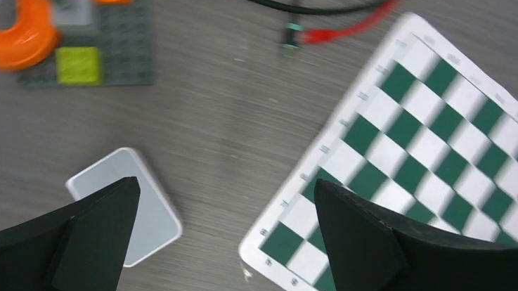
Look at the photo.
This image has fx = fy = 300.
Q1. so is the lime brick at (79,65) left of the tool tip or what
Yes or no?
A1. yes

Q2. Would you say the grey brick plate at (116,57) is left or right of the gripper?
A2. left

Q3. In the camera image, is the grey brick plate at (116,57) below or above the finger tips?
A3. above

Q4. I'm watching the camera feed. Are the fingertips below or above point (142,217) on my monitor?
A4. above

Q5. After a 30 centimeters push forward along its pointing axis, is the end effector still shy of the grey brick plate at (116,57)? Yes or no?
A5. no

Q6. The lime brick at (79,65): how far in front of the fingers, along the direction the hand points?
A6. 15.8 centimeters

